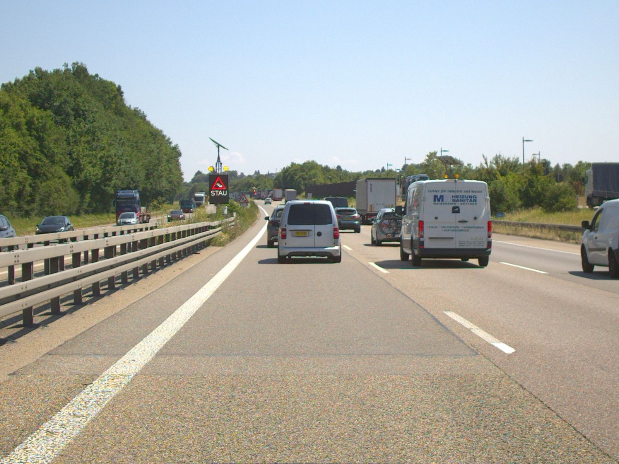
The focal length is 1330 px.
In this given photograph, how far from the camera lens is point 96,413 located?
9.90m

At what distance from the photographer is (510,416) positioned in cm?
988

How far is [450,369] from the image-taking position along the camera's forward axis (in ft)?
41.5

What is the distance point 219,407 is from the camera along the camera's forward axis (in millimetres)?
10221

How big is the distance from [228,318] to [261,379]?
255 inches

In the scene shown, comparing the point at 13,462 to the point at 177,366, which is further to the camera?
the point at 177,366

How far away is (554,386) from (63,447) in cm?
474

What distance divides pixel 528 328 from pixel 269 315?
12.5 ft

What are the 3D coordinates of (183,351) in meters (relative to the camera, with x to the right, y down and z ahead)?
(-1.34, 1.26, 14.11)

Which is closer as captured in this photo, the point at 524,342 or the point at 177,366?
the point at 177,366

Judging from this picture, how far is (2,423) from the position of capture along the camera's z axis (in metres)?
9.38

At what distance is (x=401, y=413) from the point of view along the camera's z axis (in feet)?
32.8

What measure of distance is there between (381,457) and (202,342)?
7104 mm

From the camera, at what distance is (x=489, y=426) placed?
30.8 ft

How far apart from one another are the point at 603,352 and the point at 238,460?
710 centimetres

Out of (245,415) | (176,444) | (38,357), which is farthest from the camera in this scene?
(38,357)

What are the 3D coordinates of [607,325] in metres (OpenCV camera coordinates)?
(3.95, 1.23, 17.61)

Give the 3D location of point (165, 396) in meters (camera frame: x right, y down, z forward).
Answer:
(-1.17, 1.32, 10.76)

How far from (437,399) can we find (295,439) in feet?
7.24

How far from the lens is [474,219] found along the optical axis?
109 ft

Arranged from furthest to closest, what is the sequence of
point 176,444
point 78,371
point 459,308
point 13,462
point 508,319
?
point 459,308
point 508,319
point 78,371
point 176,444
point 13,462

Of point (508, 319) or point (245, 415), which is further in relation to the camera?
point (508, 319)

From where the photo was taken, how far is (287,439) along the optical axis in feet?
29.4
